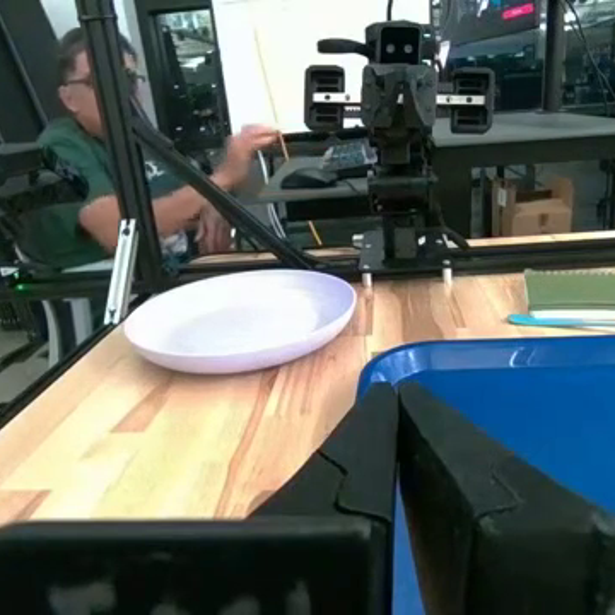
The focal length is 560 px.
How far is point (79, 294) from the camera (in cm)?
78.7
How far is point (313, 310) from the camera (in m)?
0.642
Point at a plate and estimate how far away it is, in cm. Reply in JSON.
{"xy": [236, 323], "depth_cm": 63.9}
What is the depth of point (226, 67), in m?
2.875
